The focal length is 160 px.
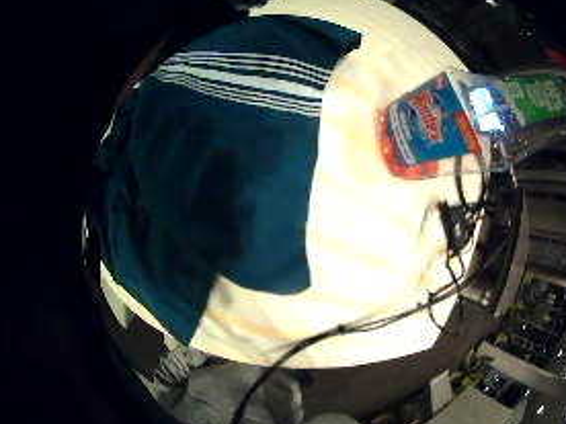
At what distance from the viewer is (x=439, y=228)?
17.6 centimetres

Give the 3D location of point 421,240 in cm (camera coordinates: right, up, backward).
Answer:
(21.3, -4.3, -17.6)

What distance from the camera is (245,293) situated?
175 millimetres

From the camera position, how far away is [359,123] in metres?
0.170

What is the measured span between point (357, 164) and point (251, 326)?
9.89 inches

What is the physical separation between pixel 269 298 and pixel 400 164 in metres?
0.226

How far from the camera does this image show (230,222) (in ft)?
0.509

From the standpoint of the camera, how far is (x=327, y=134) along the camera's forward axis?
0.560 feet

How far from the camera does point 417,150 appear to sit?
111 millimetres

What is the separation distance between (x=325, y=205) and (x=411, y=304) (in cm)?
23.7

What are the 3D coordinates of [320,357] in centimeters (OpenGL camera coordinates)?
(4.4, -23.7, -18.2)

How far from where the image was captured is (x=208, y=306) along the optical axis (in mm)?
175

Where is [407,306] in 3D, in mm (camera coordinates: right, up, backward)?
(203, -164, -177)

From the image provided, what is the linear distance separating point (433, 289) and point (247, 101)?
0.423m

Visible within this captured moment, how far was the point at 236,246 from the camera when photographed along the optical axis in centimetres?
15.5

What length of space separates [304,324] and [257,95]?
0.288 m

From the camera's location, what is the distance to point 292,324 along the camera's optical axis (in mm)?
177

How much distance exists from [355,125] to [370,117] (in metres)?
0.029
